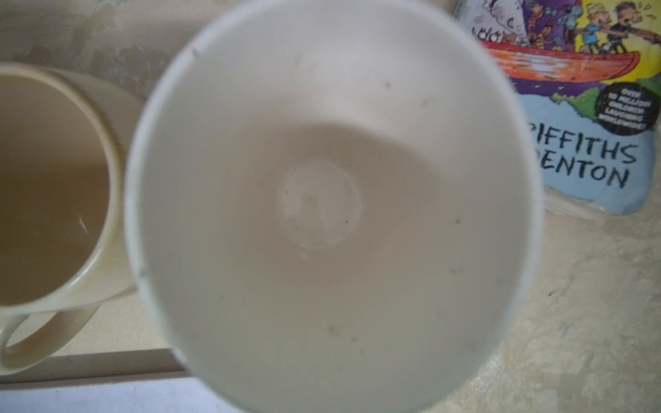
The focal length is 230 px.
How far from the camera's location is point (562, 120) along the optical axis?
0.469 ft

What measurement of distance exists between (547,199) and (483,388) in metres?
0.134

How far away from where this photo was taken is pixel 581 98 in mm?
142

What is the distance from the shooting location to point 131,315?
0.170 m

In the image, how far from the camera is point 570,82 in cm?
14.4

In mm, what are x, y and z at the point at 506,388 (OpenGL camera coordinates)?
(131, -126, -169)

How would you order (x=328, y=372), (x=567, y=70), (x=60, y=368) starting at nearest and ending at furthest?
(x=328, y=372) → (x=567, y=70) → (x=60, y=368)

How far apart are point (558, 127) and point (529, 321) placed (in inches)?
5.04

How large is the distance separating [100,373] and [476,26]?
34.5cm

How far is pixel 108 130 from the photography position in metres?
0.084

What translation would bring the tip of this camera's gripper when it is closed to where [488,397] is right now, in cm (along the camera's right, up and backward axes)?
(11.9, -8.2, -7.5)

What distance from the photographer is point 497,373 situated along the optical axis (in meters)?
0.169

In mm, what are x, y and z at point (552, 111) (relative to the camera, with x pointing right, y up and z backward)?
(140, 54, -144)

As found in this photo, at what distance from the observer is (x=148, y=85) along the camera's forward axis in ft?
0.567

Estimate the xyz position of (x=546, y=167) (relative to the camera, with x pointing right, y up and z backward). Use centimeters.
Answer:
(13.4, 2.1, -14.2)

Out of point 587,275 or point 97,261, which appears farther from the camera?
point 587,275

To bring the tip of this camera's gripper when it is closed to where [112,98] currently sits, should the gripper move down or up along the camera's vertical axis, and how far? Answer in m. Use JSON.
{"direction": "up", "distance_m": 0.090}

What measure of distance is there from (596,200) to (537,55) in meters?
0.090

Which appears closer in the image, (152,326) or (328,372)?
(328,372)

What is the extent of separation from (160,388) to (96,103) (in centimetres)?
18.1

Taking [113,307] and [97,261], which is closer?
[97,261]

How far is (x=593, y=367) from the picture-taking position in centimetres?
16.9

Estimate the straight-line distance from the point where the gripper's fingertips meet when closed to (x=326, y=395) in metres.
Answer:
0.035

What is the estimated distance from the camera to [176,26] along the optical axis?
0.173 metres

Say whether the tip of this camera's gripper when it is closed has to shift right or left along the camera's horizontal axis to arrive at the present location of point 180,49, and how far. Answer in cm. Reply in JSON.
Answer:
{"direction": "left", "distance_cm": 10.7}

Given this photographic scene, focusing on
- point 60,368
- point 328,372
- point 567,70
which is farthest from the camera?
point 60,368
